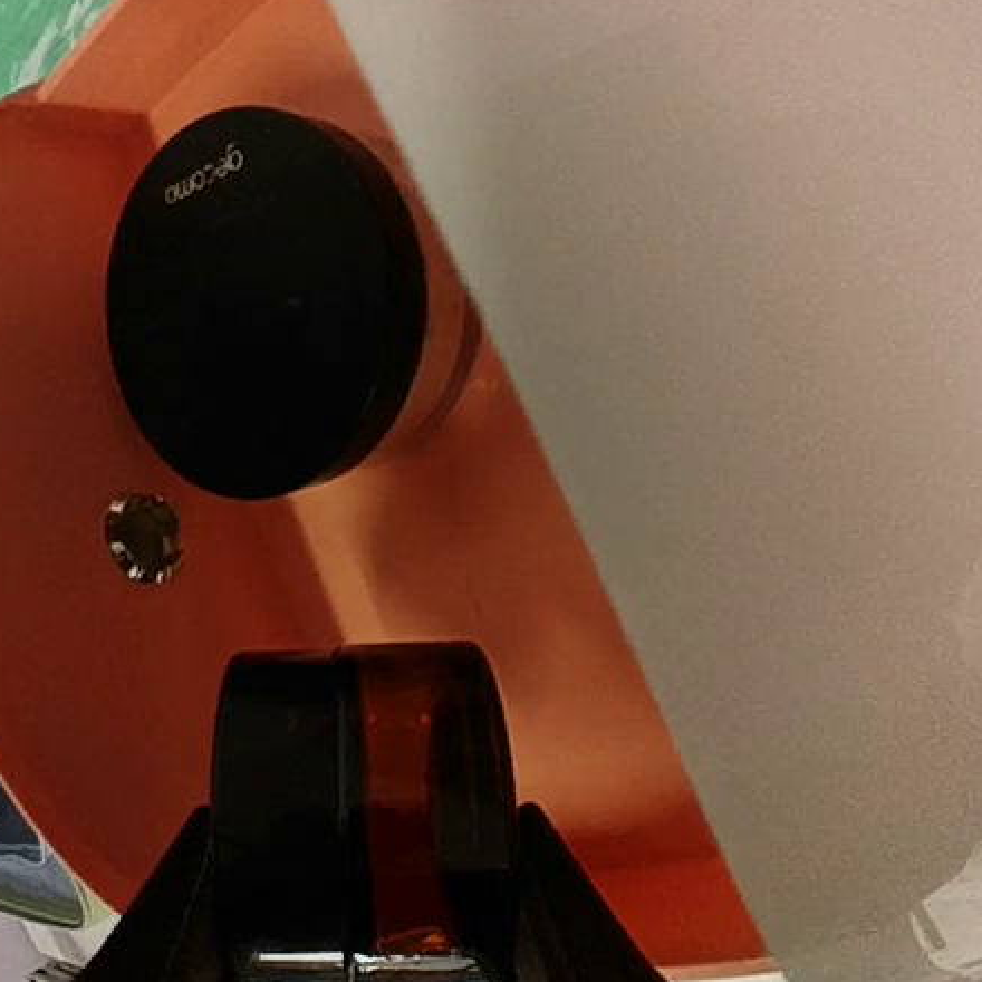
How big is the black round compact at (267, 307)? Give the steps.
True size ~ 5.8 cm
Edge pixels: (267, 108), (267, 498)
Size in the image = 498 - 108 = 390 px
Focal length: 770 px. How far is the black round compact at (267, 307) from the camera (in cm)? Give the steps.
Depth = focal length * true size / size in the image = 770 * 5.8 / 390 = 11.5 cm
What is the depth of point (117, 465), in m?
0.13
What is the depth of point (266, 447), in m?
0.11
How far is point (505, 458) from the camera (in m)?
0.12
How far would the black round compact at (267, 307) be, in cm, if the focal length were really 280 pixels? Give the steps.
Depth = focal length * true size / size in the image = 280 * 5.8 / 390 = 4.2 cm
